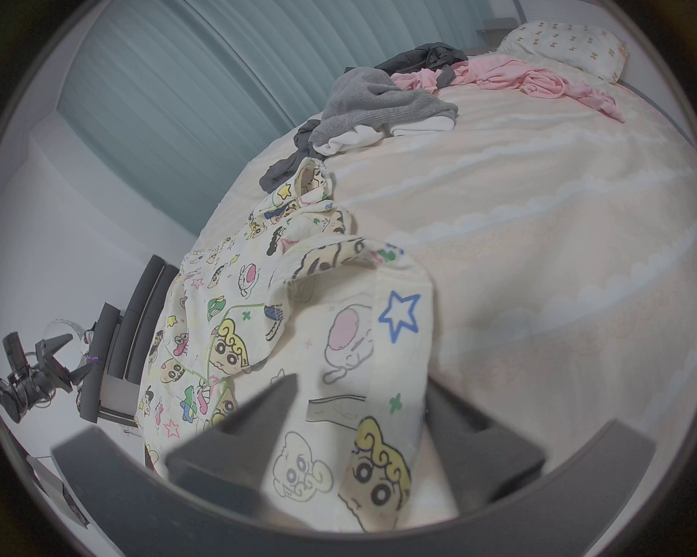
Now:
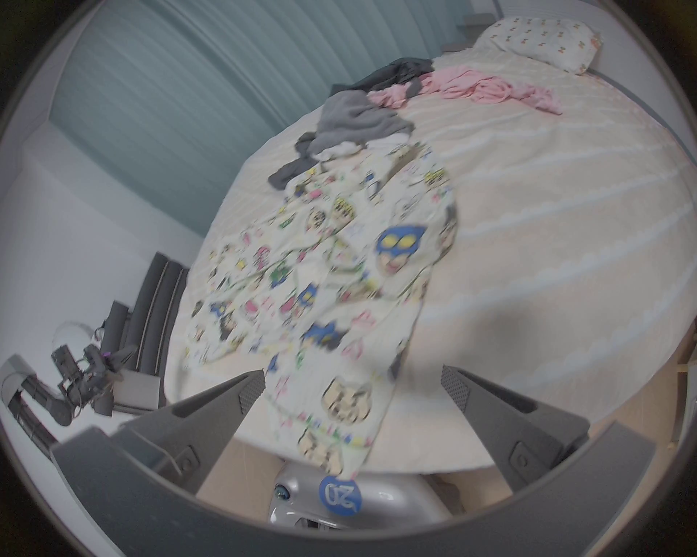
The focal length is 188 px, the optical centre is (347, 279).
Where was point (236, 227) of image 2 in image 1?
[219, 238]
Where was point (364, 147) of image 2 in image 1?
[388, 134]
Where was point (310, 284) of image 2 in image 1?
[288, 373]
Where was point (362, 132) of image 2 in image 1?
[387, 113]
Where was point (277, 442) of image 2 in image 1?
out of view
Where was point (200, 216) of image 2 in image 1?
[201, 220]
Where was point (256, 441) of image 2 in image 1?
out of view
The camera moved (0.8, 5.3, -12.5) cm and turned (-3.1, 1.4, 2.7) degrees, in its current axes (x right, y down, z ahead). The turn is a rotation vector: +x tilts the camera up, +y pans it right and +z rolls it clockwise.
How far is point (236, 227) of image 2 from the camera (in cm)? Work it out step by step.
In image 1: (219, 238)
Lens distortion: too large to triangulate
Depth ≈ 52.4 cm
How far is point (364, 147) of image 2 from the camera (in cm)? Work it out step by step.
In image 1: (388, 134)
Lens distortion: too large to triangulate
Depth ≈ 33.8 cm
